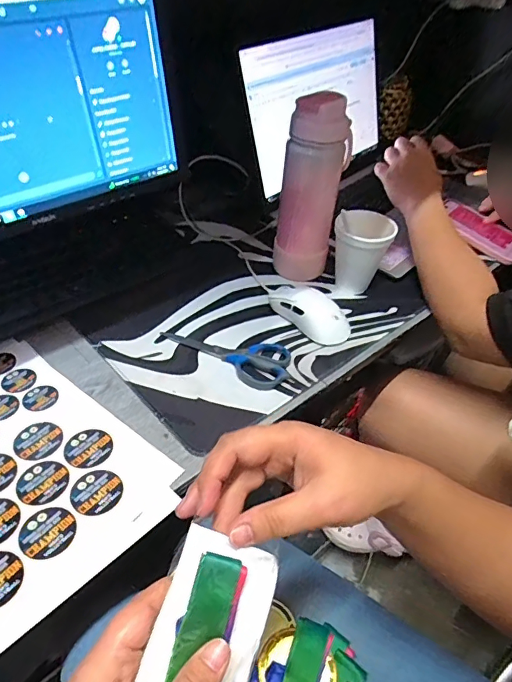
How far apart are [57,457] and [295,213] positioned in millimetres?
420

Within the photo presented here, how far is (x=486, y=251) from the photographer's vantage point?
78.9cm

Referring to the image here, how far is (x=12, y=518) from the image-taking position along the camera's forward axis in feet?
1.271

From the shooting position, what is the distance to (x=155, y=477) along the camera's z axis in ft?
1.400

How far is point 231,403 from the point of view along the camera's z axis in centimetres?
49.8

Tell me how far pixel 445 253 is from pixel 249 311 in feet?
0.948

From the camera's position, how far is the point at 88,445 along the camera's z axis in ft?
1.475

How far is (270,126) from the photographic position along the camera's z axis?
1059mm

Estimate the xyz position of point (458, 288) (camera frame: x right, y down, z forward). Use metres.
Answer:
(0.267, -0.068, 0.628)

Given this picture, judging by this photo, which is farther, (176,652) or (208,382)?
(208,382)

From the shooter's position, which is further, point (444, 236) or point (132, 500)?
point (444, 236)

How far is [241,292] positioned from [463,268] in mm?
301

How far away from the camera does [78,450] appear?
0.443 m

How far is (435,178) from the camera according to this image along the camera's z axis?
0.713 meters

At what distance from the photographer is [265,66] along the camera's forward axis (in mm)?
943

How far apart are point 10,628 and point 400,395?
1.878ft

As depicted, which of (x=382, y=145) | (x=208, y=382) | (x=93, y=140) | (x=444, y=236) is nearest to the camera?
(x=208, y=382)

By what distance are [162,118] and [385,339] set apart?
410mm

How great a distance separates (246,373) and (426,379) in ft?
1.111

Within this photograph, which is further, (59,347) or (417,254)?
(417,254)

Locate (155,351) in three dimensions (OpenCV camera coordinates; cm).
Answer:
(-12.1, 1.3, 55.3)

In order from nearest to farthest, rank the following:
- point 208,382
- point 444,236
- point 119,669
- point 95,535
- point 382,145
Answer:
point 119,669 → point 95,535 → point 208,382 → point 444,236 → point 382,145

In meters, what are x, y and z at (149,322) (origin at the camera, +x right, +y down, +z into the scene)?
(-0.137, -0.023, 0.598)
